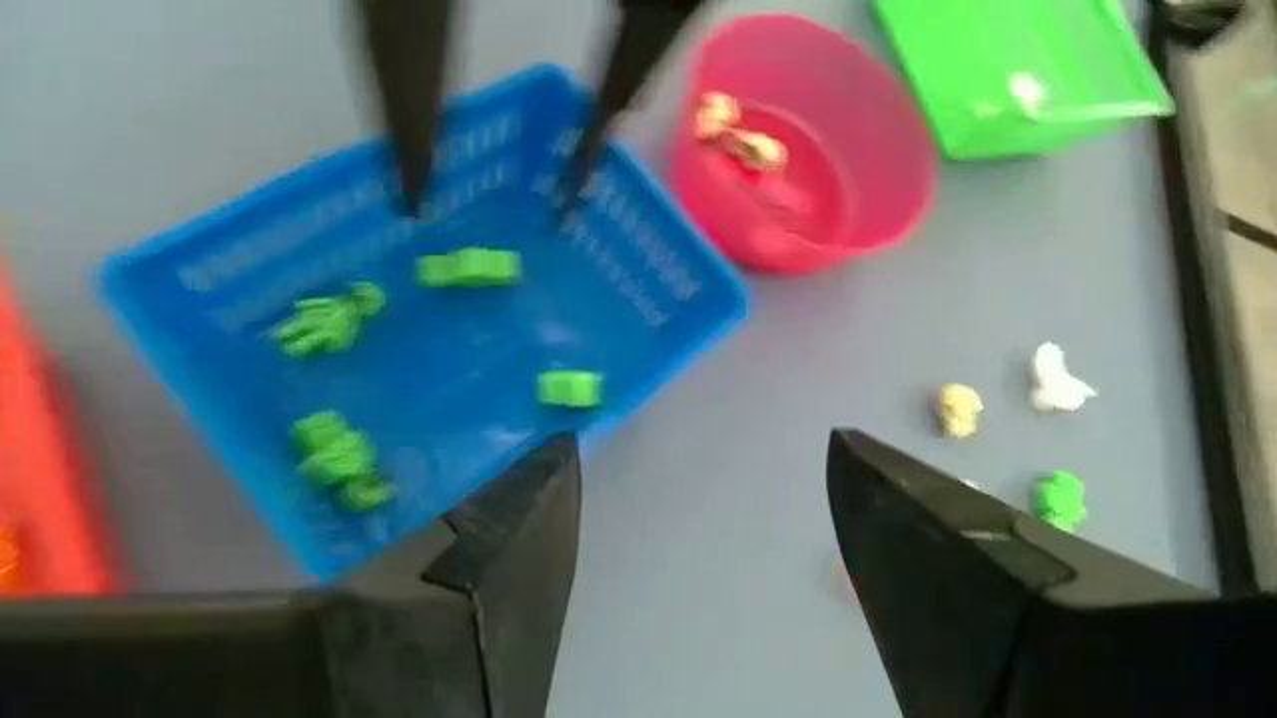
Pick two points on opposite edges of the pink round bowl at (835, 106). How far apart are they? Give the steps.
Physical size ≈ 11.4 cm
Edges: (682, 116), (934, 186)
Apparent size = √((934 - 682)² + (186 - 116)²) = 262 px
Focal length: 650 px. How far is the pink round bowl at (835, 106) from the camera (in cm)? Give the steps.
Distance = focal length × physical size / apparent size = 650 × 11.4 / 262 = 28.3 cm
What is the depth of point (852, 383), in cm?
29.1
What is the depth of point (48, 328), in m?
0.20
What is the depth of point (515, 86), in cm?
21.7
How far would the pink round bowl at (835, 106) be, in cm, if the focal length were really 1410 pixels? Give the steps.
Distance = focal length × physical size / apparent size = 1410 × 11.4 / 262 = 61.4 cm
